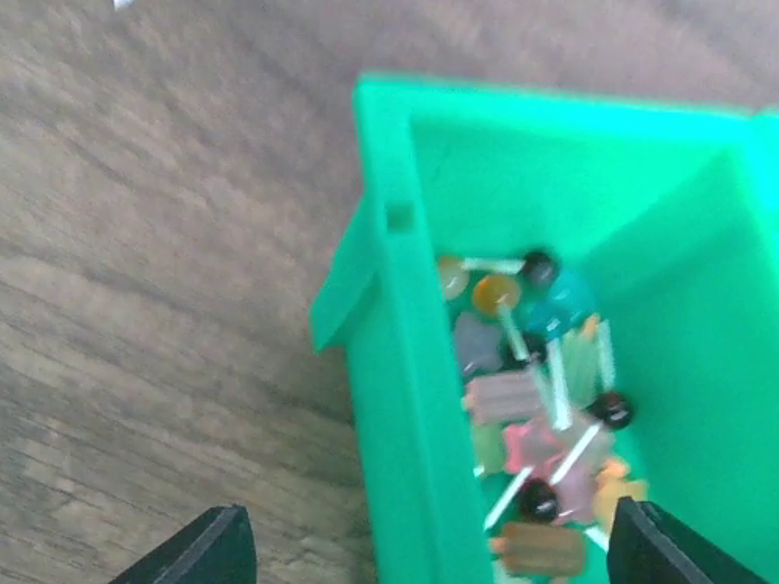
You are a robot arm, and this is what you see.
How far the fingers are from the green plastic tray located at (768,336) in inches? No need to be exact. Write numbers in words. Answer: Five inches
